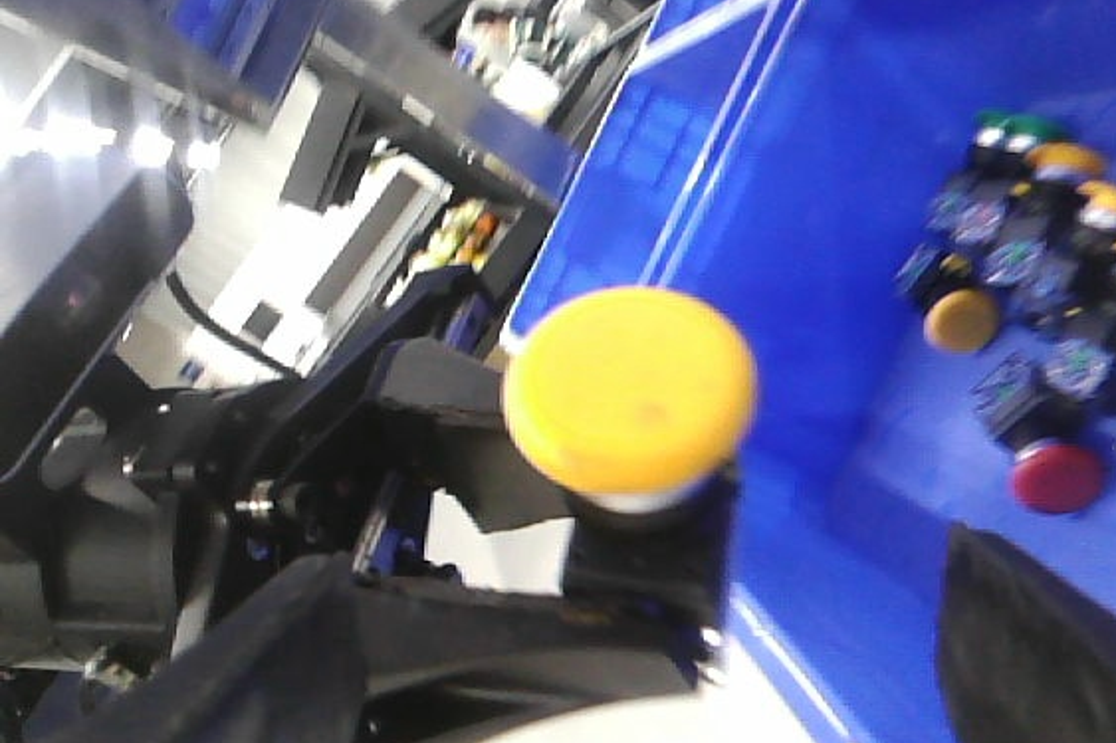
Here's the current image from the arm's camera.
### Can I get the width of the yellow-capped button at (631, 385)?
Approximately 1.5 in.

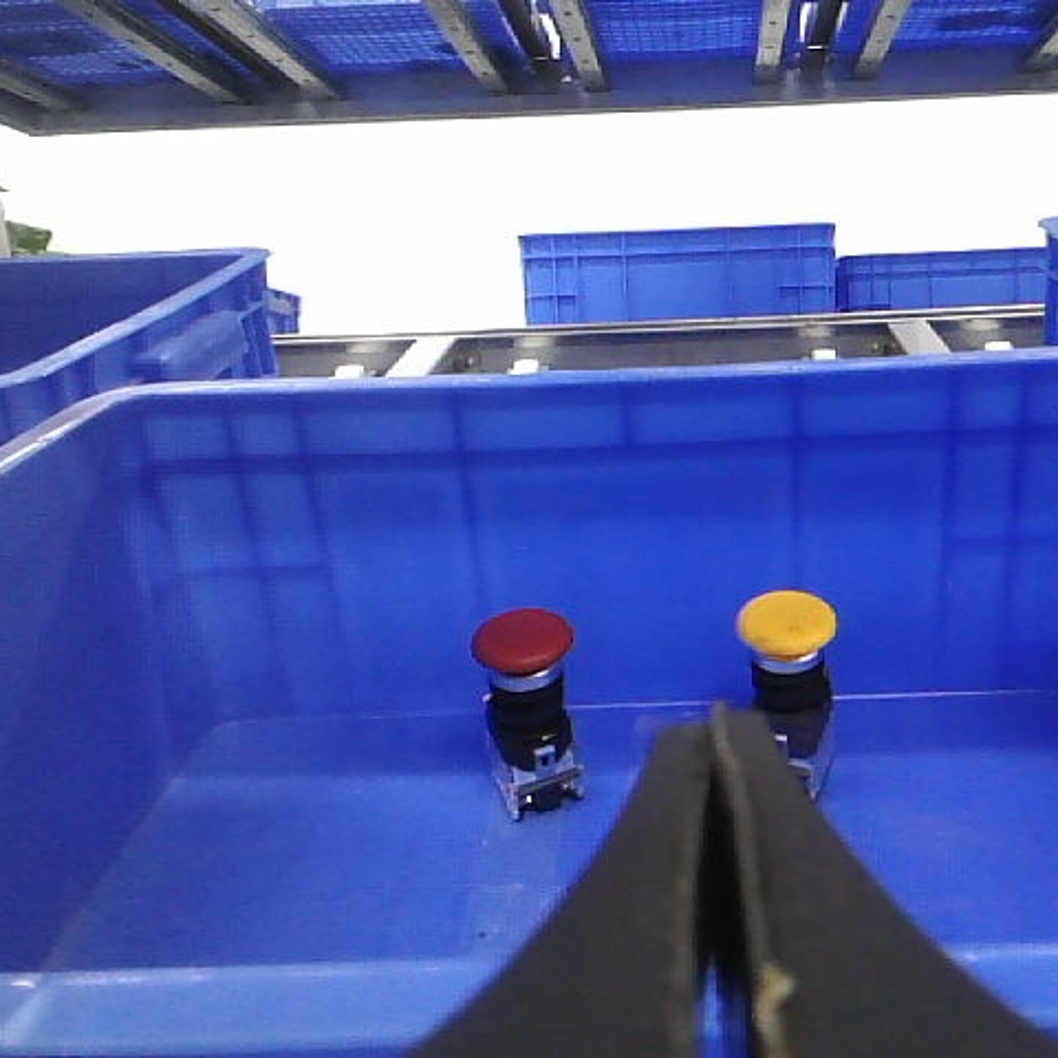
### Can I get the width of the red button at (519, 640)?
Approximately 1.5 in.

